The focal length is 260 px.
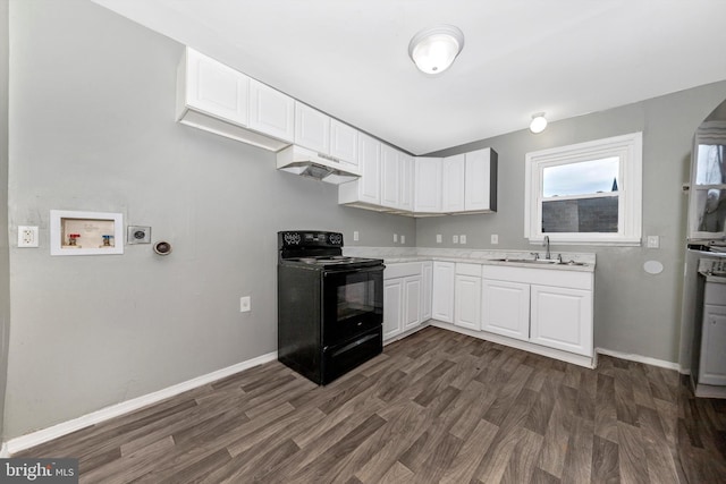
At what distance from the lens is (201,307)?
1981 millimetres

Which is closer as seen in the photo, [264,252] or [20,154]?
[20,154]

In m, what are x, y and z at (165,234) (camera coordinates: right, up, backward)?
(-1.36, 0.05, -1.81)

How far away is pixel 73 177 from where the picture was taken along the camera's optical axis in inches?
58.7

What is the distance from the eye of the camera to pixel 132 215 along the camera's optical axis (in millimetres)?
1682

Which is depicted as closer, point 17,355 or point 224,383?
point 17,355

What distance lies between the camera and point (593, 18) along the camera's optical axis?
1.57 meters

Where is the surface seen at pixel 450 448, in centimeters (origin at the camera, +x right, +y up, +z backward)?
(47, -111, -141)

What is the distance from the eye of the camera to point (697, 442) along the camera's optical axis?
1.43 meters

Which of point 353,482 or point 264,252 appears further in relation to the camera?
point 264,252

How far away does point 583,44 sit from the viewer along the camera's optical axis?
177cm

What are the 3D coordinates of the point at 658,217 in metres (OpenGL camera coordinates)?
(2.71, 0.23, -2.41)

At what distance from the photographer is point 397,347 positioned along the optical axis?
8.89 feet

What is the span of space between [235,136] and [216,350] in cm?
170

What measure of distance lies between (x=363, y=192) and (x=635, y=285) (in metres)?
2.78

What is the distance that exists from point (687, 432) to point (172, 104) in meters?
3.80

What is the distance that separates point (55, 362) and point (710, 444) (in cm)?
360

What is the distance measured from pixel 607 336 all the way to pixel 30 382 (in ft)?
14.4

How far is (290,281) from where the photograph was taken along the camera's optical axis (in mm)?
2266

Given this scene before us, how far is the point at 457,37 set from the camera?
5.24 ft

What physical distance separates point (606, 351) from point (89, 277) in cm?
427
